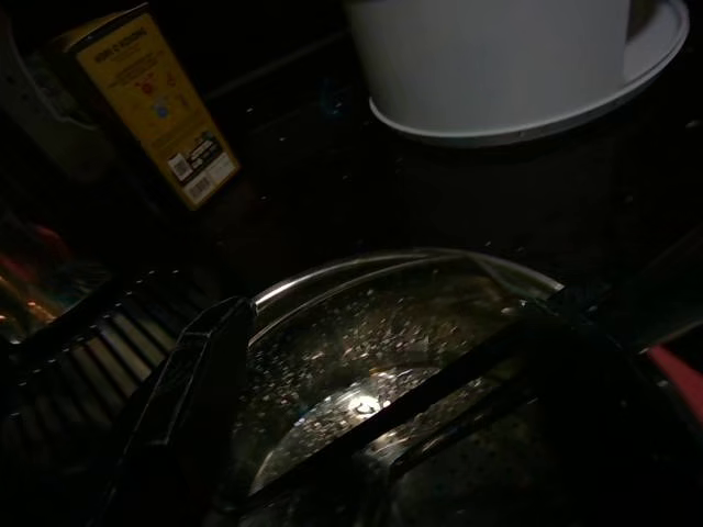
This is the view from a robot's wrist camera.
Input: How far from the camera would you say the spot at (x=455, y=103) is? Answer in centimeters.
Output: 30.1 cm.
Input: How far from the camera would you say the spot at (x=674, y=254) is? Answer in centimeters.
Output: 8.2 cm.
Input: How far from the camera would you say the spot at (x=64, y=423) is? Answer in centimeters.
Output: 24.5 cm.
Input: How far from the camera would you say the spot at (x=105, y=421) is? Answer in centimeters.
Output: 23.6 cm.
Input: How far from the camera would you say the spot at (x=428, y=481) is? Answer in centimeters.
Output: 14.4 cm.
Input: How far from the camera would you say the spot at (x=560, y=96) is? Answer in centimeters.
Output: 28.0 cm.
